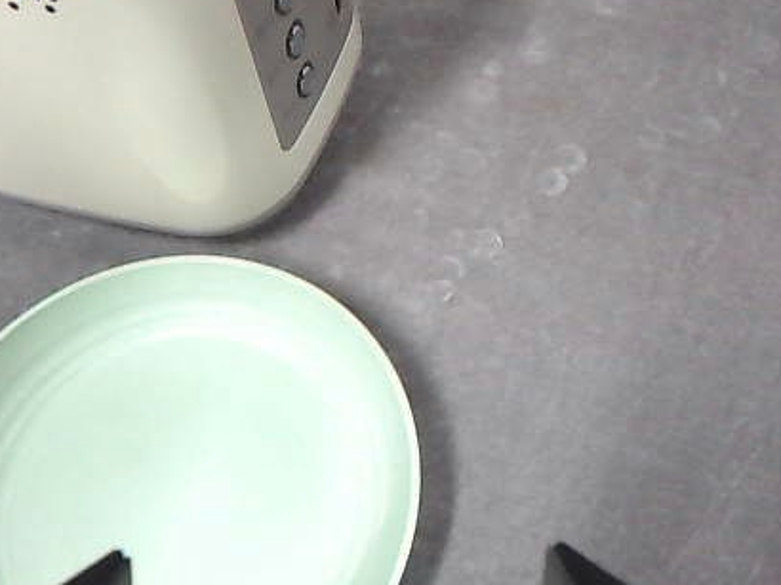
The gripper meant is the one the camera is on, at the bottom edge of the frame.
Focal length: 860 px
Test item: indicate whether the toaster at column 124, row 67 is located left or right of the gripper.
Left.
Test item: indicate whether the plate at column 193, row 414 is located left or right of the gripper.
Left.
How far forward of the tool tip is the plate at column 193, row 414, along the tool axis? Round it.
22 centimetres.
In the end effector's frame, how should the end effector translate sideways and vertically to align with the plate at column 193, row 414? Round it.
Left: 6 centimetres; down: 8 centimetres.
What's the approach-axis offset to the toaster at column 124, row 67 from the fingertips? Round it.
20 centimetres.
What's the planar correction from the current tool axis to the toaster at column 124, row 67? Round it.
Left: 7 centimetres; up: 6 centimetres.
